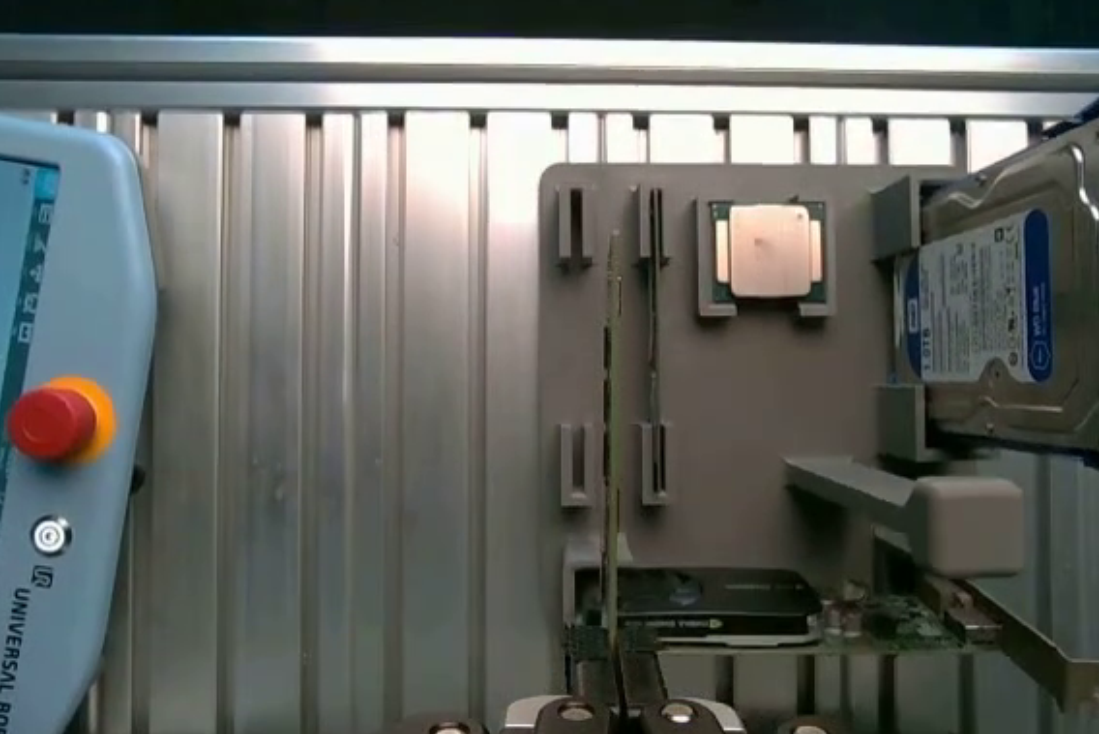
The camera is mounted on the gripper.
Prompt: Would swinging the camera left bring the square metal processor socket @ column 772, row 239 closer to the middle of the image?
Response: No

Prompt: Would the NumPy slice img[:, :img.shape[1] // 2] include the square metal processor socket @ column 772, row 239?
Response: No

